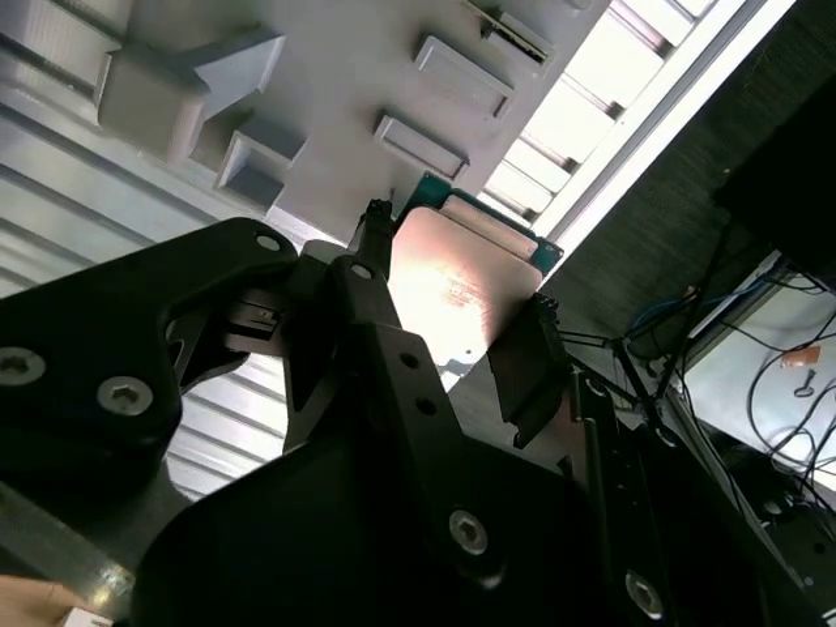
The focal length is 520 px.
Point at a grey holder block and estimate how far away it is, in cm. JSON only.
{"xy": [263, 150], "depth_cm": 27.7}
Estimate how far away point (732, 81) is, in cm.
106.4
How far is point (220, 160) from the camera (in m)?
0.322
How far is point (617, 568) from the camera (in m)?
0.068
